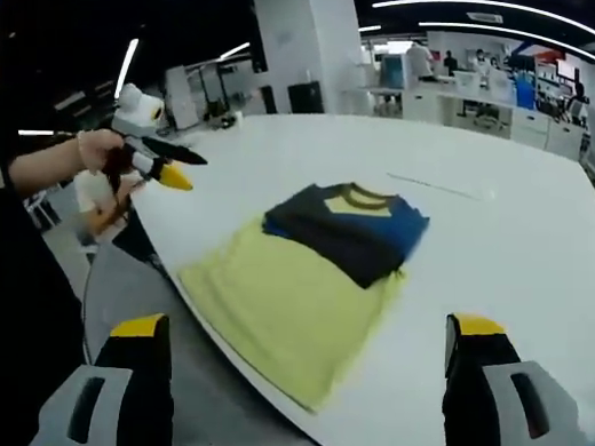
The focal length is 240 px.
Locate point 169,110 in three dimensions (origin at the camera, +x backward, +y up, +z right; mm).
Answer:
(-5150, 2858, -3327)

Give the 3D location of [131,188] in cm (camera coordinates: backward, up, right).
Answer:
(-105.2, 17.3, -87.9)

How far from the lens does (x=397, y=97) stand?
12.155ft

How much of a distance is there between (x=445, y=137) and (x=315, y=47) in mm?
2429

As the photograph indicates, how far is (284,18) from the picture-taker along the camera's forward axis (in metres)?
2.36

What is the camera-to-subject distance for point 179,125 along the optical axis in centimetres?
550.4

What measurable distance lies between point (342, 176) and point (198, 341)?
1.772 ft

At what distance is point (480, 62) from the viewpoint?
3438 millimetres

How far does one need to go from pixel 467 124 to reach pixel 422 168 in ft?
12.52

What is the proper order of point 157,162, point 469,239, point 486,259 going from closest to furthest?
point 157,162 < point 486,259 < point 469,239

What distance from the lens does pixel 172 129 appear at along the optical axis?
538.1 centimetres

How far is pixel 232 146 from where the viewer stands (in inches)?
45.83

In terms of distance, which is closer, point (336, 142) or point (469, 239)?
point (469, 239)

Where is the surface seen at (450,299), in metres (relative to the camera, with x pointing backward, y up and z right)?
(-0.290, -0.114, 0.220)

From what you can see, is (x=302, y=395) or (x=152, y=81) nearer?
(x=302, y=395)

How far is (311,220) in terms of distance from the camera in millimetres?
505

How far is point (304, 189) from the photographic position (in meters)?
0.62

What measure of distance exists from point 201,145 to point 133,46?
4.30 metres

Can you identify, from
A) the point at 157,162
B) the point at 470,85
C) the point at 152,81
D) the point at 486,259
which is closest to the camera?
the point at 157,162

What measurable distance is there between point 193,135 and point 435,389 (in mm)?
1831

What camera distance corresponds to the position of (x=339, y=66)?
2652 millimetres

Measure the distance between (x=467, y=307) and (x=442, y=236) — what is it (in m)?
0.16
